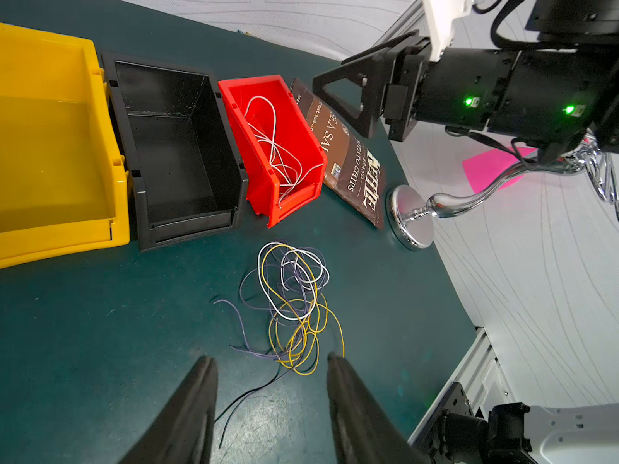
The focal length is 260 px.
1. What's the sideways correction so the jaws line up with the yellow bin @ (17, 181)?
Left by 24.1 centimeters.
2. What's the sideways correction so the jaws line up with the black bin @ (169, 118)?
Left by 13.8 centimeters.
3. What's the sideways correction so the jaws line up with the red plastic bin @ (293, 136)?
Right by 3.2 centimeters.
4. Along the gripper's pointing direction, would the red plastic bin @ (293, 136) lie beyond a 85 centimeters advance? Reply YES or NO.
NO.
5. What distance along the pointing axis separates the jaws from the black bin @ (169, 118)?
Around 31.1 centimeters.
